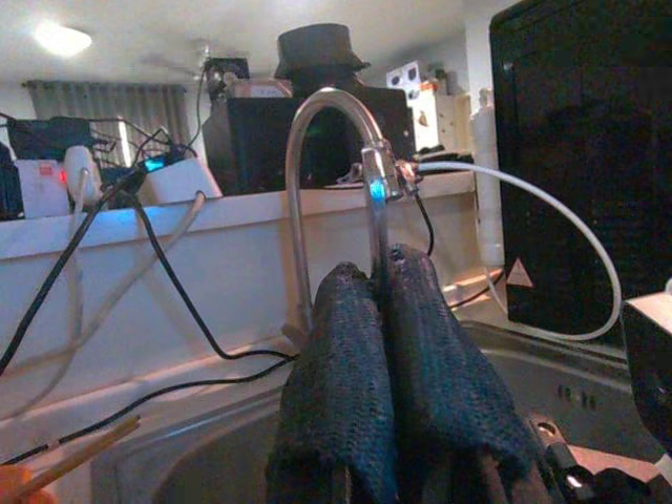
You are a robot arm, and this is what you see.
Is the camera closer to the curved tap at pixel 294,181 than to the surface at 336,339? no
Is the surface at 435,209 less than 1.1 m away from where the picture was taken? yes
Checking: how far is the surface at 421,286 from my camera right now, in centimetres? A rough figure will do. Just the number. 8
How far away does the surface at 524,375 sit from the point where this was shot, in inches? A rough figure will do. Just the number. 21
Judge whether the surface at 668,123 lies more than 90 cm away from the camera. no
